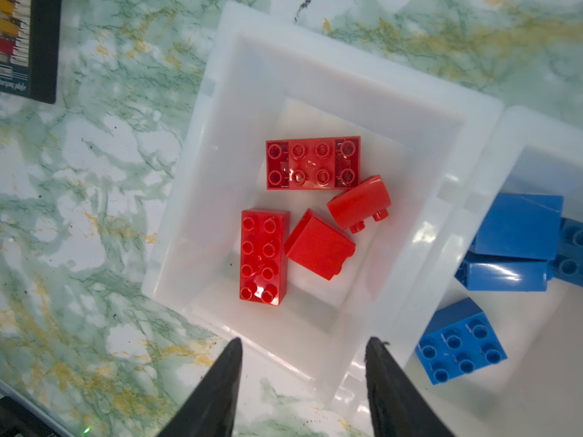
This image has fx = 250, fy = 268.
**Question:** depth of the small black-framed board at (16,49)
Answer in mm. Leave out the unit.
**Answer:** 216

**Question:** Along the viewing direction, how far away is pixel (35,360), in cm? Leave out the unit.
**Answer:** 28.8

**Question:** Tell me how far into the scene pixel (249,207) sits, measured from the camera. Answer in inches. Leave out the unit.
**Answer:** 7.9

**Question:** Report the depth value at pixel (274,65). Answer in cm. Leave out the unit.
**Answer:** 12.1

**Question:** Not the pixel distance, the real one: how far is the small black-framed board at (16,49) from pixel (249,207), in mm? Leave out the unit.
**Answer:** 237

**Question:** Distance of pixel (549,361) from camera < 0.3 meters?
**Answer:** Yes.

